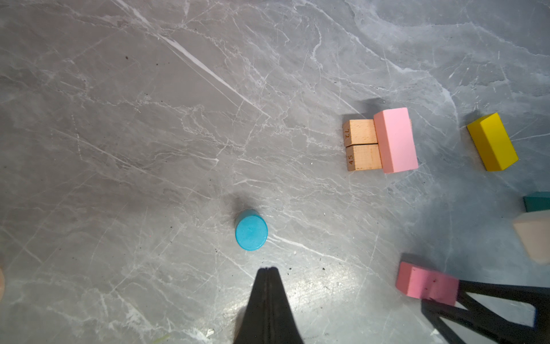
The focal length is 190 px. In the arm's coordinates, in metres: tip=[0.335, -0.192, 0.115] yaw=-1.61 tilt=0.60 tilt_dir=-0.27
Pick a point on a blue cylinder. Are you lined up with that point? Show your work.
Blue cylinder: pixel (250, 229)
Spot straight below the gripper: (253, 242)
Gap right in the image ~ -0.002 m
Gap up in the image ~ 0.011 m
Image right, in the arm's axes = (cos(yaw), sin(yaw)) = (cos(-1.61), sin(-1.61)) = (-0.039, -0.999)
Image up, in the arm's axes = (-sin(yaw), cos(yaw)) = (0.999, -0.039)
Move = gap right * image right + gap up * image up = -0.002 * (-0.039, -0.999) + 0.011 * (0.999, -0.039) = (0.011, 0.002) m
Goal = tip + move = (0.335, -0.192) + (0.011, 0.002) = (0.346, -0.190) m
Distance to move = sqrt(0.011**2 + 0.002**2) = 0.011 m
Lined up (within 0.02 m)? 0.011 < 0.02, so yes
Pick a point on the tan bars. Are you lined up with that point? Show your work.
Tan bars: pixel (361, 149)
Spot straight below the gripper: (253, 242)
Gap right in the image ~ 0.115 m
Gap up in the image ~ 0.082 m
Image right, in the arm's axes = (cos(yaw), sin(yaw)) = (cos(-1.61), sin(-1.61)) = (-0.039, -0.999)
Image up, in the arm's axes = (-sin(yaw), cos(yaw)) = (0.999, -0.039)
Move = gap right * image right + gap up * image up = 0.115 * (-0.039, -0.999) + 0.082 * (0.999, -0.039) = (0.077, -0.118) m
Goal = tip + move = (0.335, -0.192) + (0.077, -0.118) = (0.412, -0.310) m
Distance to move = sqrt(0.077**2 + (-0.118)**2) = 0.141 m
Lined up (within 0.02 m)? 0.141 >= 0.02, so no
